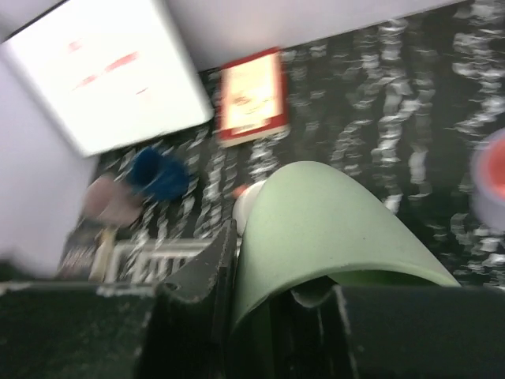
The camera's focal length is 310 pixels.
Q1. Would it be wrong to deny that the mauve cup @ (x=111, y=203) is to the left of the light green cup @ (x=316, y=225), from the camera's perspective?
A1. yes

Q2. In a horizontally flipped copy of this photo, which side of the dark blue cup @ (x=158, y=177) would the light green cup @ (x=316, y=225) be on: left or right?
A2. left

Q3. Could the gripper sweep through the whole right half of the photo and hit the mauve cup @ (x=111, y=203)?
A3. no

